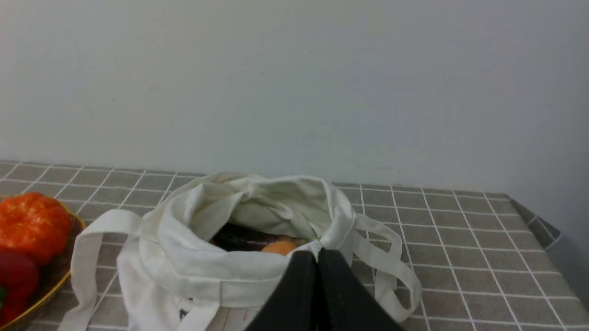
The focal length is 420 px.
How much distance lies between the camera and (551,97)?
20.76 inches

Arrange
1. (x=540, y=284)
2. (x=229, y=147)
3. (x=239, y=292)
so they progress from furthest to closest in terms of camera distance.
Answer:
(x=229, y=147), (x=540, y=284), (x=239, y=292)

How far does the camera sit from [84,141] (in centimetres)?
62.4

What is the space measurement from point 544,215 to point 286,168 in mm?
392

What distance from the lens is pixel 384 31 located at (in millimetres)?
495

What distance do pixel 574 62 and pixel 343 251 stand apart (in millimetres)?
381

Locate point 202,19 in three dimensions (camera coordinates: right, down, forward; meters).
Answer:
(-0.122, -0.188, 0.510)

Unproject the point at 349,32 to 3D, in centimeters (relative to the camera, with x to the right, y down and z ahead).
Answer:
(5.6, -16.8, 50.0)

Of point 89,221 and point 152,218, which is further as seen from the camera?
point 89,221

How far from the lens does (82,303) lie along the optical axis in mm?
408

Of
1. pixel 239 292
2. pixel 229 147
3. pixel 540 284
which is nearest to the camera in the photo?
pixel 239 292

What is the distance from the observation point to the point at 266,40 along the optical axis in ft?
1.697

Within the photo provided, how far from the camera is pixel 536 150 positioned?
0.574 meters

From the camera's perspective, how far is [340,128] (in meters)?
0.577

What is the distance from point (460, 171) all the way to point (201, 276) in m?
0.434

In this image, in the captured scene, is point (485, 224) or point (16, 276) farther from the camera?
point (485, 224)

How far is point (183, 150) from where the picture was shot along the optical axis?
61.7 centimetres

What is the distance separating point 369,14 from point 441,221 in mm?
286

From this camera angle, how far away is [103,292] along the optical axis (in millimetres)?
434

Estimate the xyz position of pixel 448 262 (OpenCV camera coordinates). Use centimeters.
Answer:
(17.3, 10.7, 49.8)

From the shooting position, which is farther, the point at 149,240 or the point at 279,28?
the point at 279,28

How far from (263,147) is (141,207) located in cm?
18.3

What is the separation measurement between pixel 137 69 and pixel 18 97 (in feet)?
0.619
